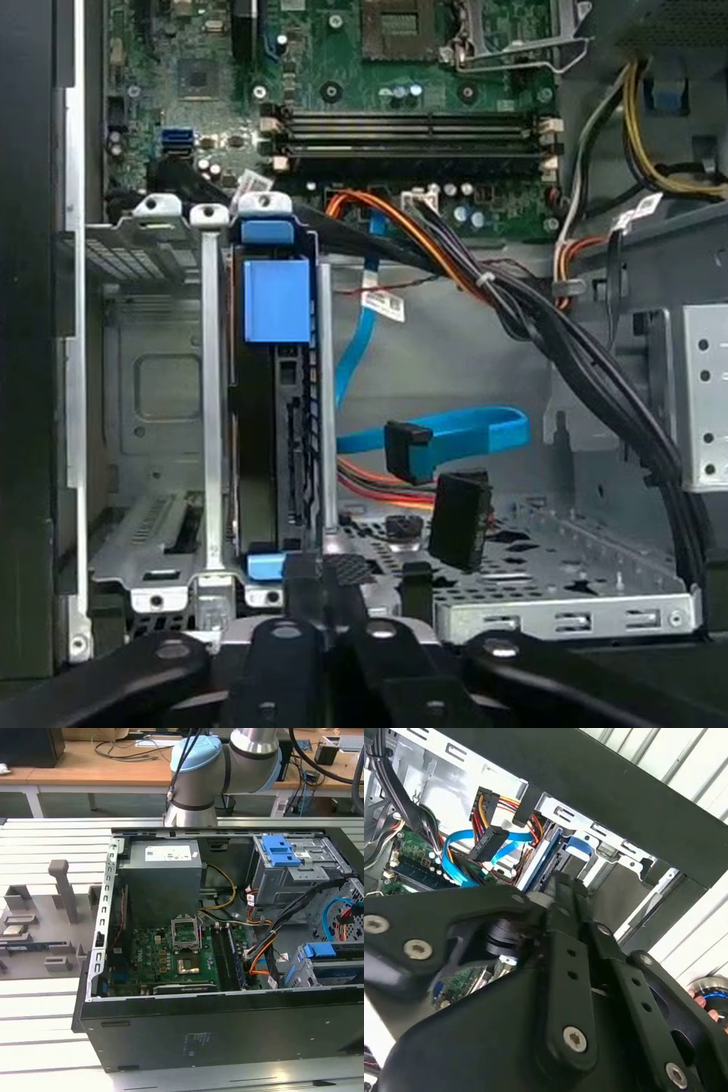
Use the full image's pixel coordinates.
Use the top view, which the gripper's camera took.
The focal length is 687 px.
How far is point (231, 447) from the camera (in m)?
0.220
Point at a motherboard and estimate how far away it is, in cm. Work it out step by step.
Location: (420, 56)
Endpoints: (109, 67), (556, 70)
Size in the image = √((556 - 109)² + (70 - 67)²) = 447 px
Actual size ≈ 24.1 cm
Depth = focal length × actual size / size in the image = 687 × 24.1 / 447 = 37.0 cm
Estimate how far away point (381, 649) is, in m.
0.111
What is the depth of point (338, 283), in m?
0.313
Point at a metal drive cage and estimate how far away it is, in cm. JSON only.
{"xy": [144, 416], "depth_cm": 36.5}
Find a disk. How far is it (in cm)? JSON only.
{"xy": [280, 436], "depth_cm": 22.1}
